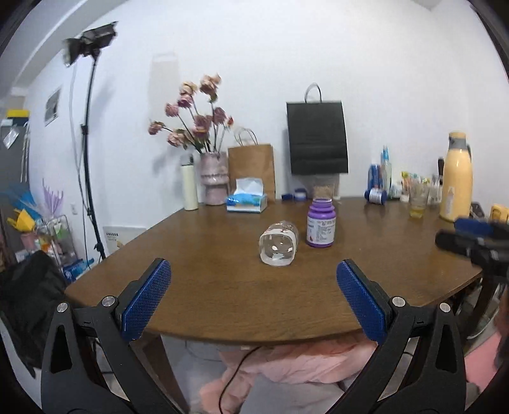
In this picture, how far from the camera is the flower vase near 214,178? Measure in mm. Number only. 838
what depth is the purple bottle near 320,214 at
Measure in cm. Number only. 38.4
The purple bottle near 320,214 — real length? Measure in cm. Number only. 10.4
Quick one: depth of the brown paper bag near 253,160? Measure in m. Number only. 0.870
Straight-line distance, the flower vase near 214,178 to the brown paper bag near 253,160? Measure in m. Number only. 0.193
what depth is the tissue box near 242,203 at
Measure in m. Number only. 0.713
